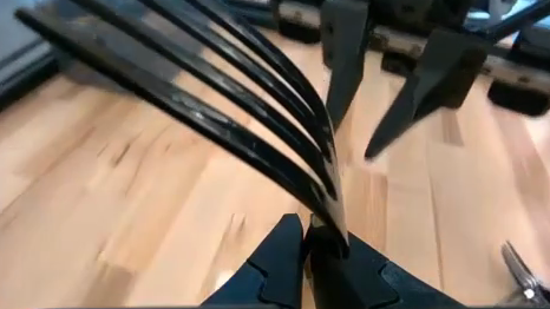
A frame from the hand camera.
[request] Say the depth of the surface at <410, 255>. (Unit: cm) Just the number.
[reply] 31.3
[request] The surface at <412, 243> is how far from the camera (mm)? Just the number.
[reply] 323
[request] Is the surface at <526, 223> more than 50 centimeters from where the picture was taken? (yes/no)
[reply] No.
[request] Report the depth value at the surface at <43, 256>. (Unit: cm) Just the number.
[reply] 27.3
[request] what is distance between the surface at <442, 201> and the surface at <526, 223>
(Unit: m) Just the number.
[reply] 0.080
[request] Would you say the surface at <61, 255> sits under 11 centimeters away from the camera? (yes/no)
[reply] No.
